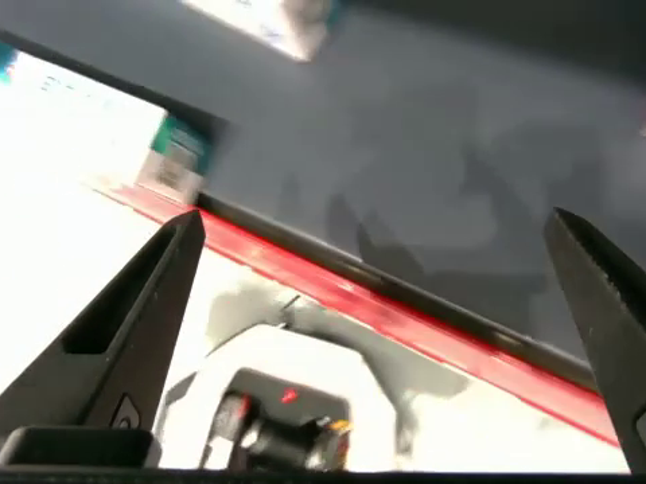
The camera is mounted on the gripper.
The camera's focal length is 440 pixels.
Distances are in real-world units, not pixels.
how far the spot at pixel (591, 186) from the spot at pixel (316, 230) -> about 14.4 cm
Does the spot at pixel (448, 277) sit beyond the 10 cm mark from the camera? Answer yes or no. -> yes
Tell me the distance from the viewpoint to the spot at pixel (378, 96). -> about 25.4 cm
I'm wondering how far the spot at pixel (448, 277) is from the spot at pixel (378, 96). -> about 11.2 cm
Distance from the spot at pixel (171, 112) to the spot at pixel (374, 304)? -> about 17.6 cm
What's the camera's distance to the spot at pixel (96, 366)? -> about 7.5 cm
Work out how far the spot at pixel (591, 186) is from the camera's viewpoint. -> about 21.9 cm
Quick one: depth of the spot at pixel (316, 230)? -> about 24.4 cm
